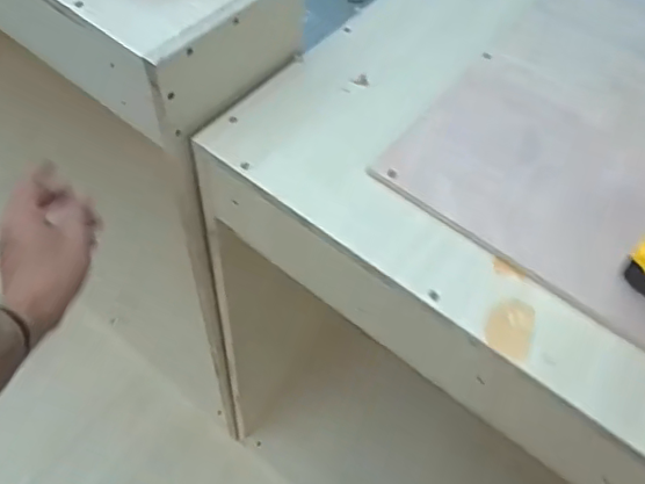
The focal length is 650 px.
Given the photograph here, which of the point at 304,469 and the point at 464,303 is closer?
the point at 464,303

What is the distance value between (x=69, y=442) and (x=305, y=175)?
3.578ft

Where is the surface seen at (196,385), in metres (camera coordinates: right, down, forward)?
(-0.277, 0.316, 1.525)

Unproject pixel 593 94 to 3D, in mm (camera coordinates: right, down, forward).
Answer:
(315, -171, 728)

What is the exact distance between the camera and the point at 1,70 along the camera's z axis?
1.85m

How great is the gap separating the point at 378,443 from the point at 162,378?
1.671ft

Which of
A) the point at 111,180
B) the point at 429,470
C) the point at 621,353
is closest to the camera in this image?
the point at 621,353

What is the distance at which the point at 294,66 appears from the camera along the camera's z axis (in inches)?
28.92

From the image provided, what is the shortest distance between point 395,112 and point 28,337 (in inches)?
15.91

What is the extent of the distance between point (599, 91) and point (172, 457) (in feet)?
3.81

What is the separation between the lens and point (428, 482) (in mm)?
1345

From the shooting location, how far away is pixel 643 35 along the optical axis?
0.77 metres

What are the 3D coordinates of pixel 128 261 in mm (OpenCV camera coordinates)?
(-450, 41, 1573)

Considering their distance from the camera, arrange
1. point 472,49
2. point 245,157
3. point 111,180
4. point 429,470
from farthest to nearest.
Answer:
point 111,180
point 429,470
point 472,49
point 245,157

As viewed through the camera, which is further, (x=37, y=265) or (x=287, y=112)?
(x=287, y=112)

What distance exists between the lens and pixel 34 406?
1.49 m

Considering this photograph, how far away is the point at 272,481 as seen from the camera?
1.41 metres

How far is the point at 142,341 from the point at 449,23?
1091 millimetres

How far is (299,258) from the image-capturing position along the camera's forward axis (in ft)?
2.23

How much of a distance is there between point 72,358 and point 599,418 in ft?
4.17

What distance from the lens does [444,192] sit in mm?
639

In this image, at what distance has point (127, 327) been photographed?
5.122ft

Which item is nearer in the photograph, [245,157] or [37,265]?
[37,265]
